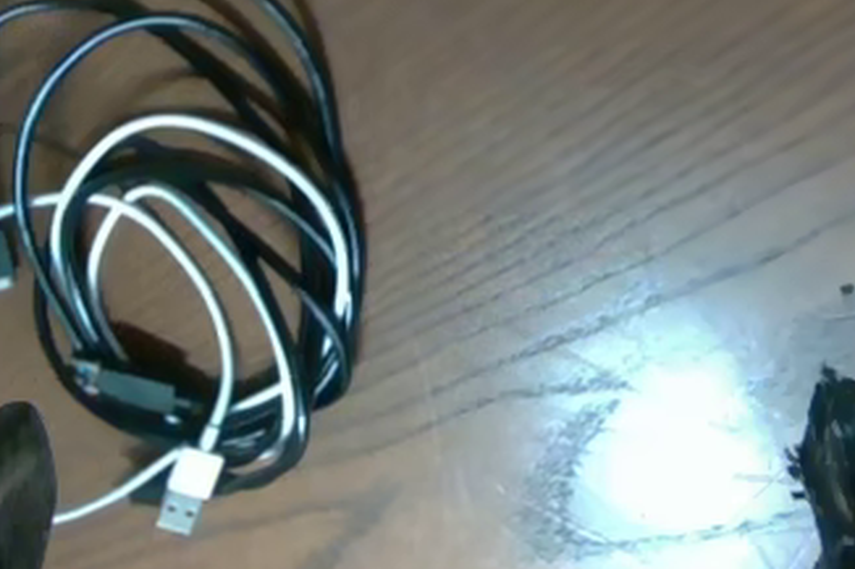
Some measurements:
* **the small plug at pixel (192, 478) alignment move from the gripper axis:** 2.9 in left, 5.7 in down
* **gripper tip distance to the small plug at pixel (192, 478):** 8.7 in
